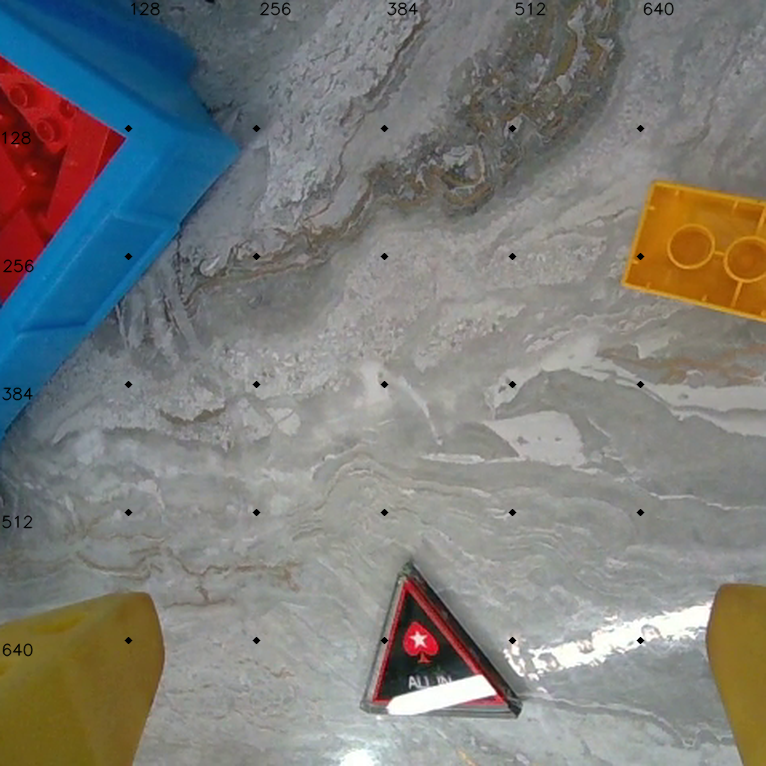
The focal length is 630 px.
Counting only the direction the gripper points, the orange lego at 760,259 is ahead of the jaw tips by 106 millimeters.
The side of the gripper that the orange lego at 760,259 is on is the right.
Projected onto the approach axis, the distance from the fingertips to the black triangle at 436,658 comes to 107 millimeters.
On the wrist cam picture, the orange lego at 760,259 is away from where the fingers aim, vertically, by 28 millimeters up.
